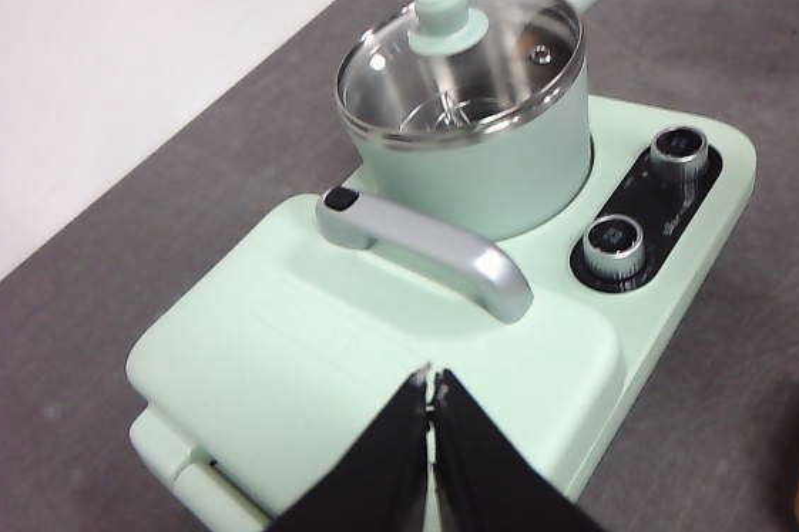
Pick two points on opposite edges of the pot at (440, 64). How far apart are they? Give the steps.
Real size ≈ 15.8 cm
Opposite edges: (338, 80), (587, 104)
Size in pixels = √((587 - 338)² + (104 - 80)²) = 250 px
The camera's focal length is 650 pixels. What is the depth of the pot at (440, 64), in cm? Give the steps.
Depth = focal length × real size / size in pixels = 650 × 15.8 / 250 = 41.1 cm
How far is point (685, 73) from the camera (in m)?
0.557
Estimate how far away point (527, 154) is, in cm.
36.8
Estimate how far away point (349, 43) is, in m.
0.745
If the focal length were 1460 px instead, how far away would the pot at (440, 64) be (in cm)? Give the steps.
Depth = focal length × real size / size in pixels = 1460 × 15.8 / 250 = 92.3 cm
